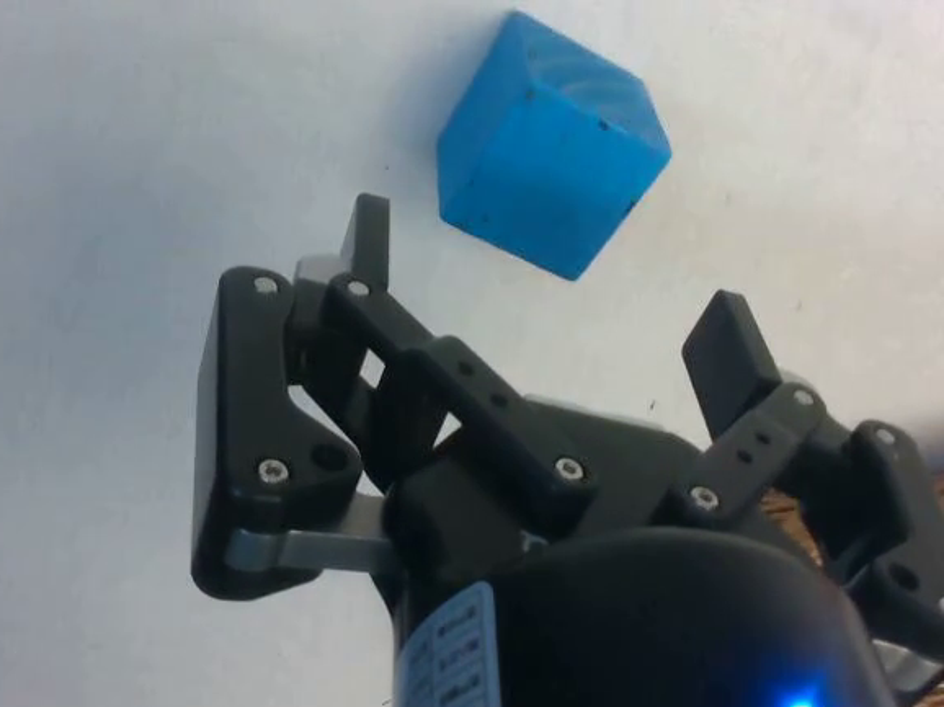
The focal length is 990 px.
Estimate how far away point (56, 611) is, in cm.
49.4
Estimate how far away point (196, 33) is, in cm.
30.3
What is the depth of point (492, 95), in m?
0.286
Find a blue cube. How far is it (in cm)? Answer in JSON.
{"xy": [554, 142], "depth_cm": 27.3}
